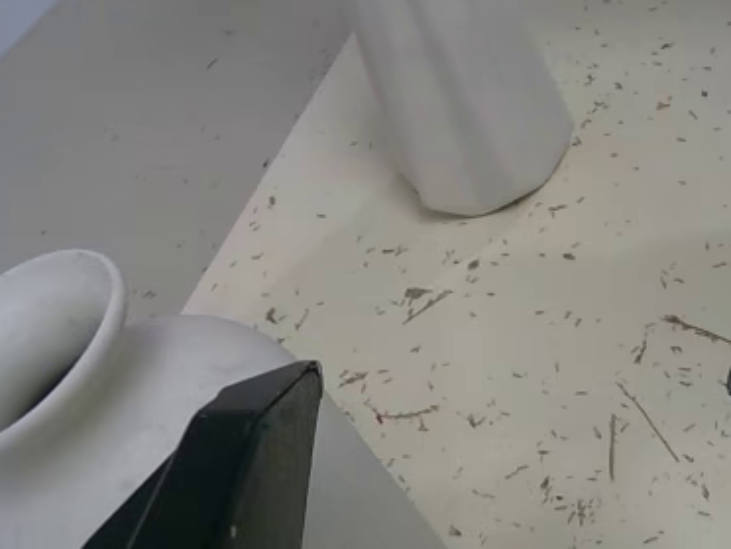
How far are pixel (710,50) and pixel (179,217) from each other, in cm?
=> I get 27.6 centimetres.
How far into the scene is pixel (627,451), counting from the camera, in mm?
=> I'd say 223 millimetres.
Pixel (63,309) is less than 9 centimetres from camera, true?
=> No
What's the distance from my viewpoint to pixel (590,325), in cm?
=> Roughly 26.2 centimetres.
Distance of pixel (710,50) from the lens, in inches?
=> 13.5 inches.
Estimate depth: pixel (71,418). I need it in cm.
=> 13.4 centimetres, roughly.
